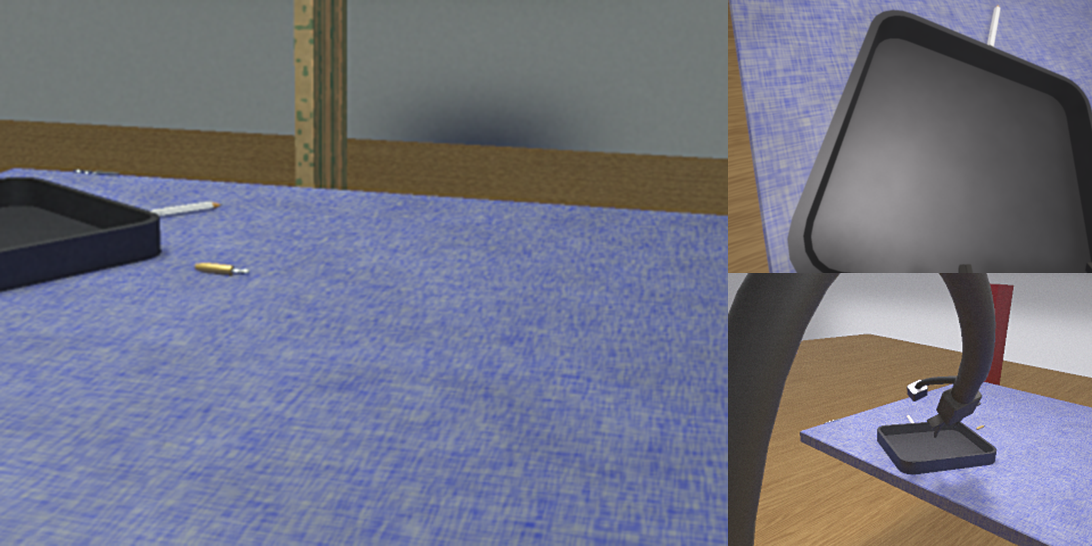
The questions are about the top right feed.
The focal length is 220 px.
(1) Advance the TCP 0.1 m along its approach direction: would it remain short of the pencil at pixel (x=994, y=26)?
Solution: yes
